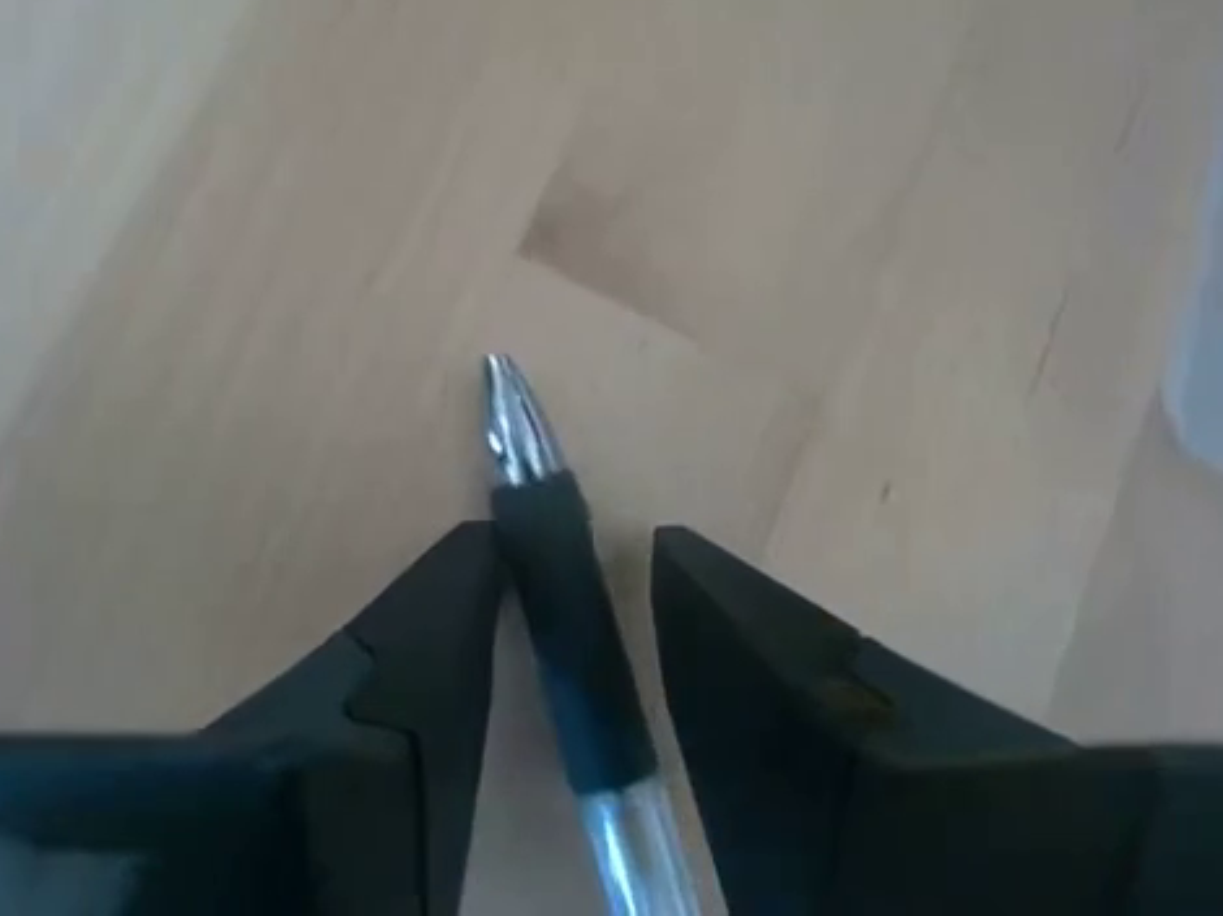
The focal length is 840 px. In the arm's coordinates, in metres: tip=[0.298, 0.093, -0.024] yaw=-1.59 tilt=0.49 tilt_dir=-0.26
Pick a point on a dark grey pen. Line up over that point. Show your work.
Dark grey pen: pixel (545, 534)
Spot straight below the gripper: (571, 593)
Offset right in the picture ≈ -0.006 m
Offset up in the picture ≈ 0.007 m
Picture right, in the arm's axes = (cos(yaw), sin(yaw)) = (cos(-1.59), sin(-1.59)) = (-0.019, -1.000)
Picture up, in the arm's axes = (-sin(yaw), cos(yaw)) = (1.000, -0.019)
Move = offset right × picture right + offset up × picture up = -0.006 × (-0.019, -1.000) + 0.007 × (1.000, -0.019) = (0.007, 0.006) m
Goal = tip + move = (0.298, 0.093) + (0.007, 0.006) = (0.305, 0.099) m
Length of the move = √(0.007² + 0.006²) = 0.009 m
Lined up to begin with (within 0.02 m)? 0.009 < 0.02, so yes
